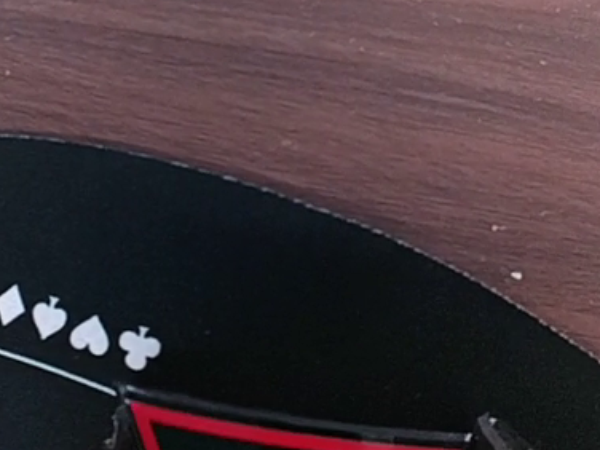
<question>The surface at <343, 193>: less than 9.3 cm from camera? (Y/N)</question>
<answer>N</answer>
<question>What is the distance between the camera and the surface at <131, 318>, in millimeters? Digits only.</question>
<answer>110</answer>
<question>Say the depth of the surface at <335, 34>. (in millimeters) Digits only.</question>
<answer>133</answer>
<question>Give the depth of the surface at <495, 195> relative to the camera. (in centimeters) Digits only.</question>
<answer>11.9</answer>
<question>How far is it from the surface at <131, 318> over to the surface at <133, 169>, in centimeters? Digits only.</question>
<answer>3.4</answer>
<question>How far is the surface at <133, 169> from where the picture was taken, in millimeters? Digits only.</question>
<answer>119</answer>
